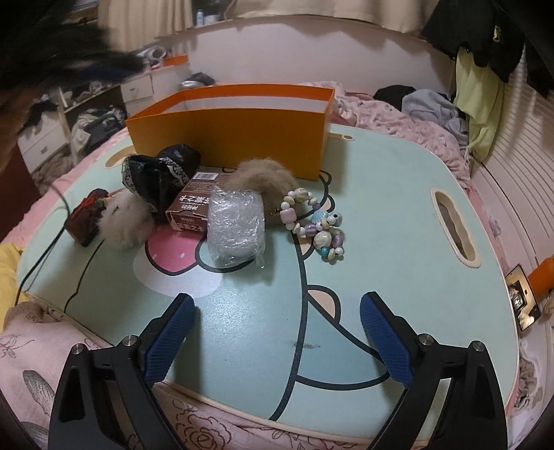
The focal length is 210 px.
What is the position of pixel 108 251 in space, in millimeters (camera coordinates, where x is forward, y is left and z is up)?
(137, 140, -15)

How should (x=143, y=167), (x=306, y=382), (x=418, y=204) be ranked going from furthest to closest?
(x=418, y=204) > (x=143, y=167) > (x=306, y=382)

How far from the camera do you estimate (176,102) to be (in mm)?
250

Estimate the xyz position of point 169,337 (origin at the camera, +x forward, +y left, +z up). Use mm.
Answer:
(75, 46, -45)

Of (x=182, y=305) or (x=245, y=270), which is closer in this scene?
(x=182, y=305)

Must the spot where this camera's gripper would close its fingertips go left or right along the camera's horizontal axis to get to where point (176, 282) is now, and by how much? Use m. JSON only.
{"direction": "left", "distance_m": 0.065}

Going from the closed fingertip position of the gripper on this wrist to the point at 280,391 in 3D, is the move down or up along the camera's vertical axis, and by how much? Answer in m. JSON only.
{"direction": "down", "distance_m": 0.042}

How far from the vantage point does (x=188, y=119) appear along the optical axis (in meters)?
0.168

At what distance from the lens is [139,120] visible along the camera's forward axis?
0.177 metres

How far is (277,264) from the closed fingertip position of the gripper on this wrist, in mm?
18

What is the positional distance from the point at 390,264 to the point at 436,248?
56 millimetres

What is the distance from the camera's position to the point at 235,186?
0.137 m

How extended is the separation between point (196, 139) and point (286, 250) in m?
0.142

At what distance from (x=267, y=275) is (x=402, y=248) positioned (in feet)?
0.343

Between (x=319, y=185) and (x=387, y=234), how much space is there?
7.7 cm

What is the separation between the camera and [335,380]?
87 mm

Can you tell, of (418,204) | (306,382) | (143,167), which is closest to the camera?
(306,382)

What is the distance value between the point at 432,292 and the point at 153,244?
0.685 feet

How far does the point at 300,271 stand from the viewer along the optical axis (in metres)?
0.133

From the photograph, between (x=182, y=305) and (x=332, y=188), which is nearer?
(x=182, y=305)

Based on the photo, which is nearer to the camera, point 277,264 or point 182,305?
point 182,305

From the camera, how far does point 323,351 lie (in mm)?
99

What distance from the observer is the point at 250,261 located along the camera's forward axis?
5.41 inches

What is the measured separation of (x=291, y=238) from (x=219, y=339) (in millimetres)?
83

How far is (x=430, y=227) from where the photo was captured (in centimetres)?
15.8

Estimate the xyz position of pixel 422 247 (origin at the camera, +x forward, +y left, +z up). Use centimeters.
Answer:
(14.4, -12.0, -1.1)

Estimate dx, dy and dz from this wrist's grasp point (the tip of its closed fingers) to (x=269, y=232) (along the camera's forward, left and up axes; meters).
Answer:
(0.024, 0.005, 0.037)
